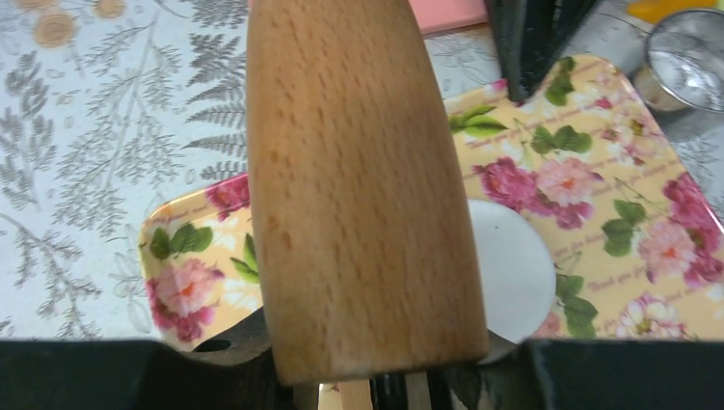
In the comparison between the point at <683, 156> and the point at <68, 360>, the closer to the camera is the point at <68, 360>.
The point at <48, 239> and the point at <683, 156> sit about 381 mm from each other.
The real-world distance between the point at <520, 157> and the point at <43, 243> is approximately 283 mm.
